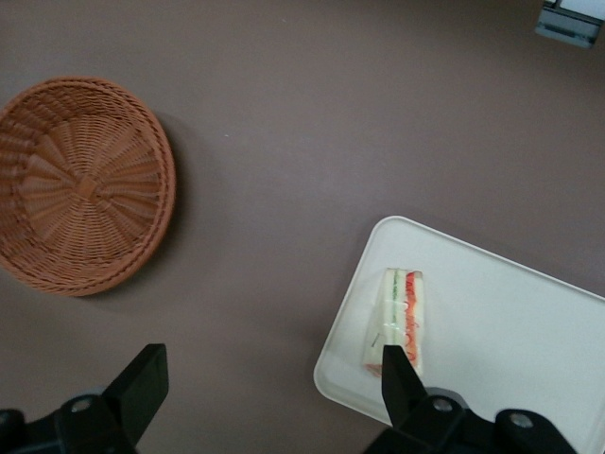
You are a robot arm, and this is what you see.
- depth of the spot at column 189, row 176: 52.6 centimetres
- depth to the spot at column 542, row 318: 48.0 centimetres
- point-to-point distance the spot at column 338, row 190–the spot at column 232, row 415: 35.0 centimetres
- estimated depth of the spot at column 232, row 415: 51.6 centimetres
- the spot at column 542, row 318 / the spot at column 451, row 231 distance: 16.3 centimetres
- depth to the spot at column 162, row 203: 46.7 centimetres
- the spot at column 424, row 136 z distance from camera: 49.9 centimetres
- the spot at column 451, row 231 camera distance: 49.3 centimetres
